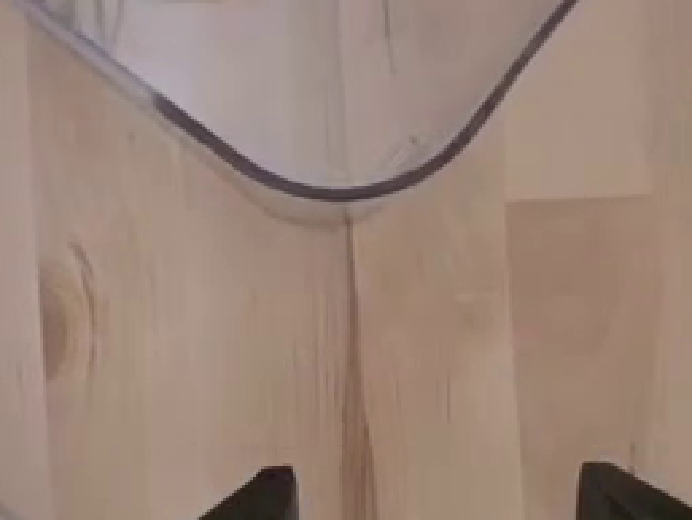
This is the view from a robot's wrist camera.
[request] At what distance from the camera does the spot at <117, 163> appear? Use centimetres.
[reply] about 26.3 cm
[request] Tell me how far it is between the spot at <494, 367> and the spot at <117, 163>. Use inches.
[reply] about 5.0 in
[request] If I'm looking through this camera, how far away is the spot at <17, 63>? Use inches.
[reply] about 10.4 in
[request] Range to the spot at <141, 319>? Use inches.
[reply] about 10.1 in
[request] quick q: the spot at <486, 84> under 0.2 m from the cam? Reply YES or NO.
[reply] NO
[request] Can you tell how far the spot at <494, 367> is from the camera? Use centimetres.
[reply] about 26.0 cm
